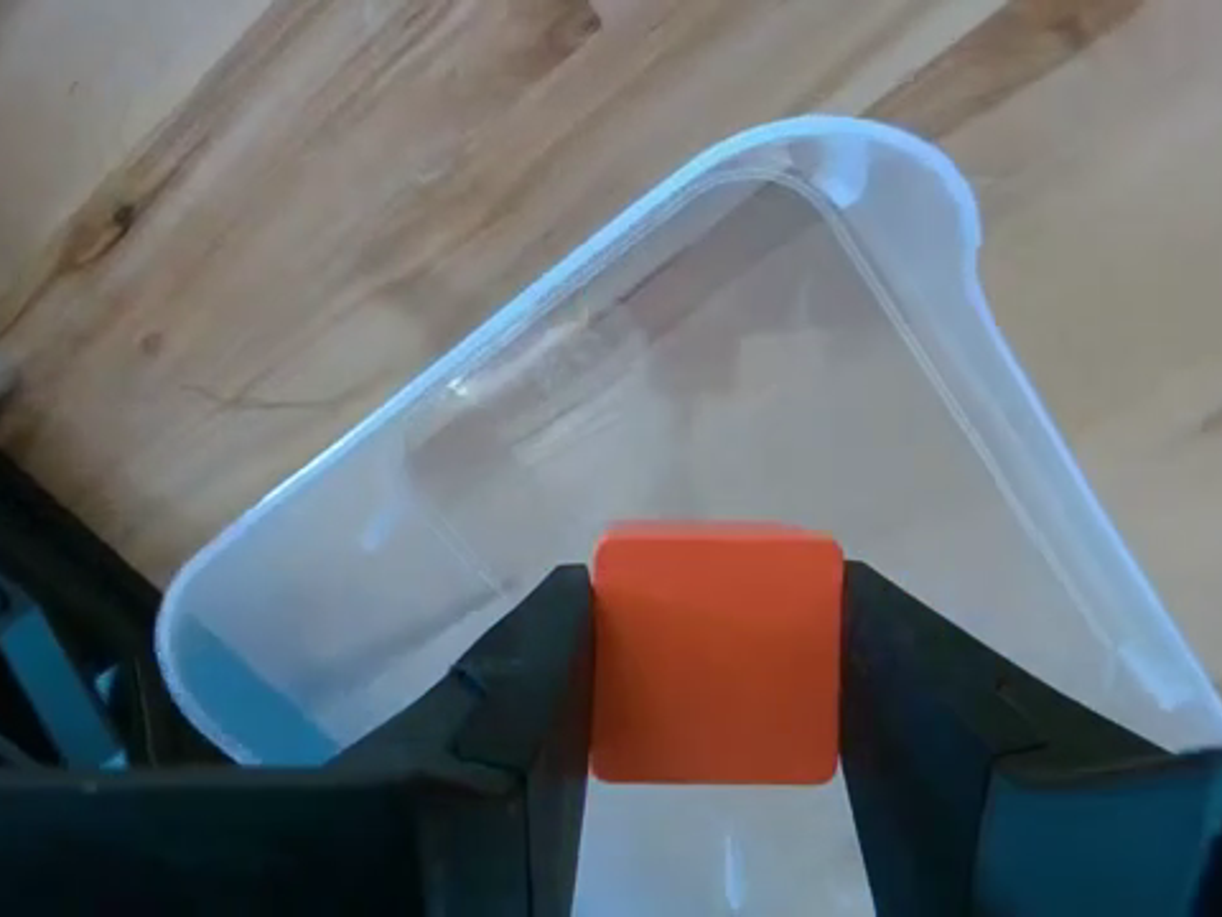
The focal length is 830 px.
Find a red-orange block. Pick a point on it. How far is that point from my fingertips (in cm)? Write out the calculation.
Where the fingertips would meet: pixel (710, 610), depth ≈ 11.0 cm
Red-orange block: pixel (711, 648), depth ≈ 9.9 cm
Ahead = object depth − fingertip depth = 9.9 − 11.0 = -1.1 cm
Right of the fingertips ≈ -0.1 cm
Down from the fingertips ≈ 0.3 cm
Total distance = √(ahead² + right² + down²) = √((-1.1)² + (-0.1)² + 0.3²) = 1.1 cm
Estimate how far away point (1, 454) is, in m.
0.207
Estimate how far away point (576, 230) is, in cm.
17.9
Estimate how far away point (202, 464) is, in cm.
20.8
